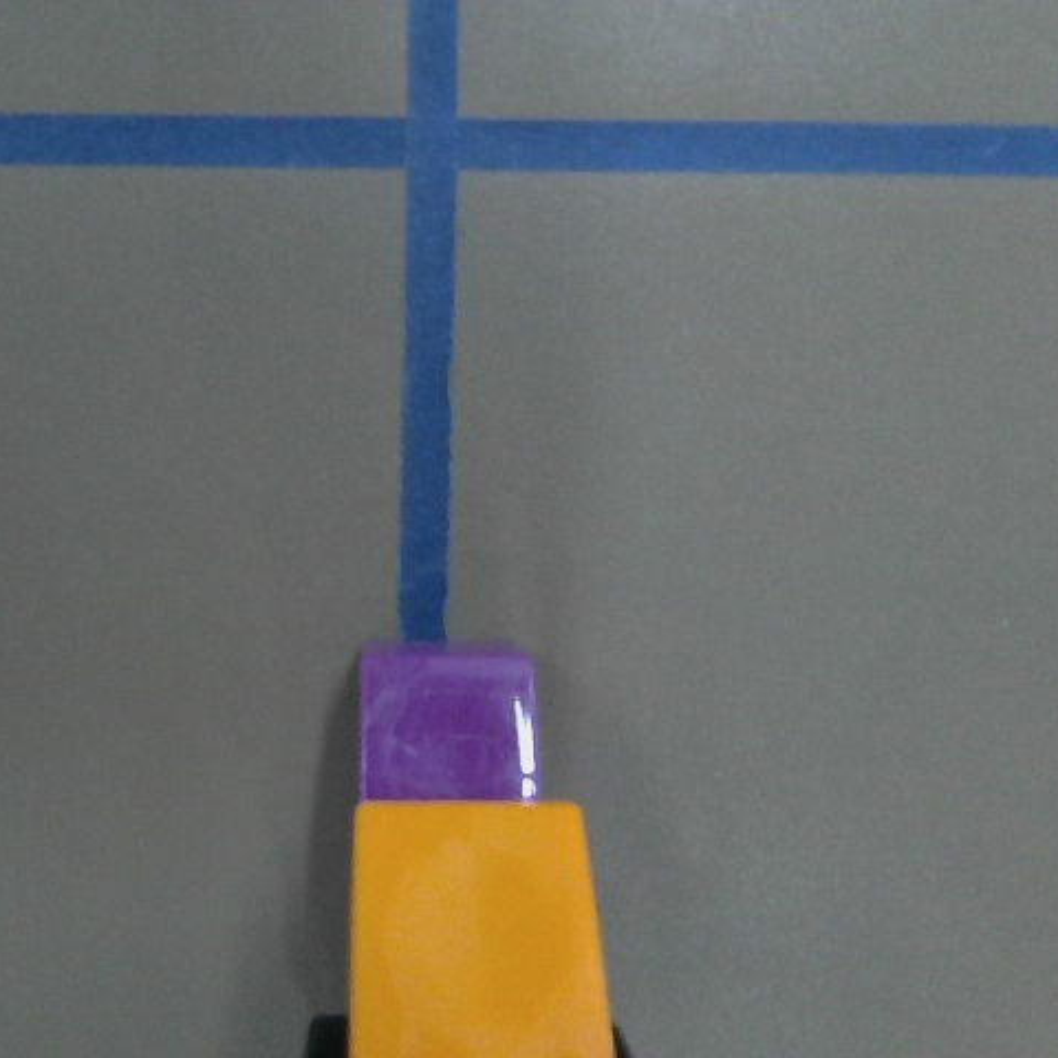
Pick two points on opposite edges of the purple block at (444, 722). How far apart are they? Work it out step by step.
Actual span ≈ 3.1 cm
Edge pixels: (359, 724), (535, 721)
Apparent span = sqrt((535 - 359)^2 + (724 - 721)^2) = 176 px
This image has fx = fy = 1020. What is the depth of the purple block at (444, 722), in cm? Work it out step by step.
Distance from the camera = focal length * actual span / apparent span = 1020 * 3.1 / 176 = 18.0 cm
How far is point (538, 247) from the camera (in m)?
0.202
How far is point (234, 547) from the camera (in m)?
0.203
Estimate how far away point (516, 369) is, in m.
0.202
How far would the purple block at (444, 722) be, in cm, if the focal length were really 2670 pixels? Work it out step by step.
Distance from the camera = focal length * actual span / apparent span = 2670 * 3.1 / 176 = 47.0 cm
